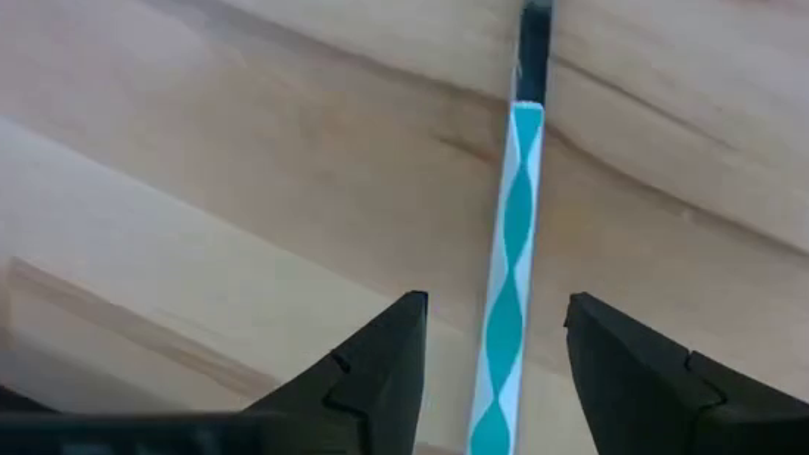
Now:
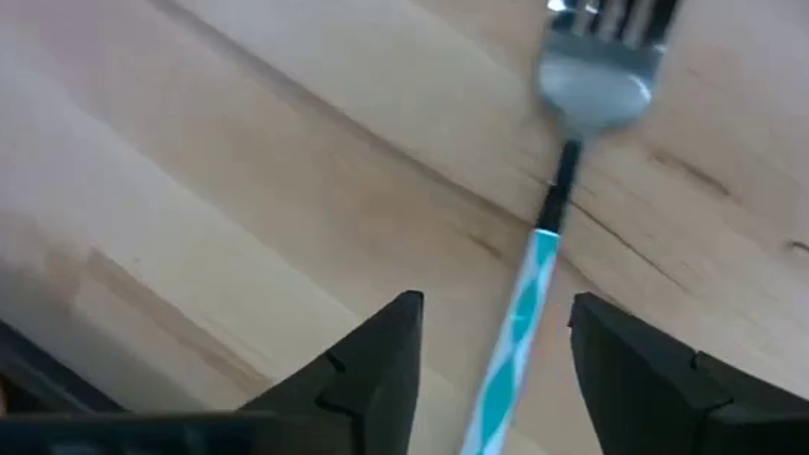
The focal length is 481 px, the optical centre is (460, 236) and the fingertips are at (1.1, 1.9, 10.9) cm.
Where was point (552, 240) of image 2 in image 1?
[535, 116]
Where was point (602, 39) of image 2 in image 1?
out of view
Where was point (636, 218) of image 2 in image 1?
[641, 61]
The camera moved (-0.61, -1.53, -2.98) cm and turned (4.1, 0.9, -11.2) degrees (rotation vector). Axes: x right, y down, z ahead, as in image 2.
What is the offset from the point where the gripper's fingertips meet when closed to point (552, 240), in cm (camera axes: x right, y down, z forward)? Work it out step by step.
In image 1: (535, 116)
Lens distortion: small
Corrected for the turn = (535, 116) rotated by (-4.1, -0.9, 11.2) degrees = (545, 168)
Disparity in y = 168 - 240 = -72 px
Pixels from centre = 168 - 236 = -68 px
Depth = (focal length · move down - pixels from centre · move ahead) / disparity = (481 · (-1.53) - (-68) · (-2.98)) / (-72) = (-735.93 - 202.64) / (-72) = -938.57 / (-72) = 13.0 cm
Right of the camera = (x - centre x) · depth / focal length = (552 - 460) · 13.0 / 481 = 2.5 cm
Down from the camera = (y - centre y) · depth / focal length = (240 - 236) · 13.0 / 481 = 0.1 cm
Offset = (right, down, depth) - fingertips = (2.5, 0.1, 13.0) - (1.1, 1.9, 10.9) = (1.4, -1.8, 2.1) cm
Between the fingers? no
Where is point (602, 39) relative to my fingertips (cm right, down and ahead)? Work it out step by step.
In image 1: out of view, so can't triangulate
Depth ≈ 11.6 cm
Right of the camera = (x - centre x) · depth / focal length = (602 - 460) · 11.6 / 481 = 3.4 cm
Down from the camera = (y - centre y) · depth / focal length = (39 - 236) · 11.6 / 481 = -4.8 cm
Offset = (right, down, depth) - fingertips = (3.4, -4.8, 11.6) - (1.1, 1.9, 10.9) = (2.3, -6.7, 0.7) cm
Between the fingers? no
